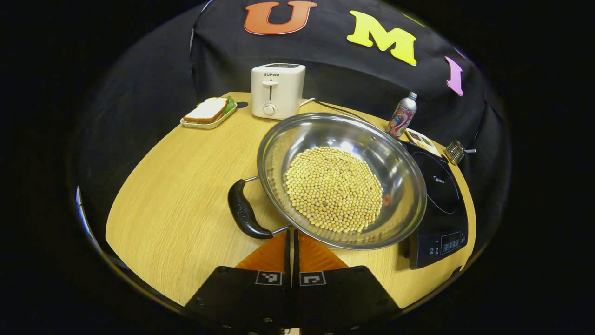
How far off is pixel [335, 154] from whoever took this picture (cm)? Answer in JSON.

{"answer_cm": 28.0}

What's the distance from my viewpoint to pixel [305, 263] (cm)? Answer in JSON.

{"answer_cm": 8.7}

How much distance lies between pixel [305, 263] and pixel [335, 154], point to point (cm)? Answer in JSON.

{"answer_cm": 23.2}

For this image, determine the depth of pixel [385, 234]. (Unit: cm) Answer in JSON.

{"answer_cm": 14.4}

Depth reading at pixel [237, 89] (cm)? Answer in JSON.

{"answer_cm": 56.1}

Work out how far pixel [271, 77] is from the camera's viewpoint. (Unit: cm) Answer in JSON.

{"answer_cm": 26.9}

